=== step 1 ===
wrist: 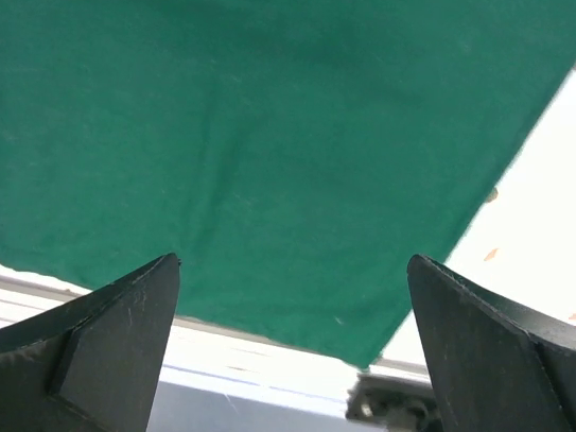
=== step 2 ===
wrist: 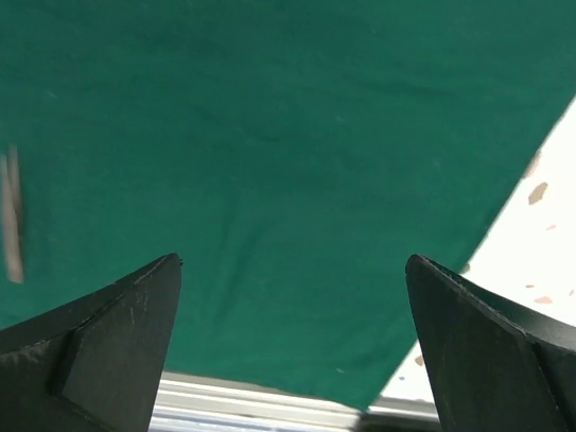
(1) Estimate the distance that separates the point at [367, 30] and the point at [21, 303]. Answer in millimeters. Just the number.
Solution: 347
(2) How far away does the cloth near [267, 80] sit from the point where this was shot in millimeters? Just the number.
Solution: 242
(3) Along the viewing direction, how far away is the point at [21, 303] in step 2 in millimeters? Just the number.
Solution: 356
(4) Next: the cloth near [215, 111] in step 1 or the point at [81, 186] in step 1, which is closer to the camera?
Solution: cloth near [215, 111] in step 1
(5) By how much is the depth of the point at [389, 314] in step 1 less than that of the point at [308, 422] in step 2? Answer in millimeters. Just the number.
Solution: 119
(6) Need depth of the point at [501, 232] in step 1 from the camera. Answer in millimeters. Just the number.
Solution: 279
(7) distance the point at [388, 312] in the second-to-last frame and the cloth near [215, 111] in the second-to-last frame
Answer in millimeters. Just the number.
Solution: 202
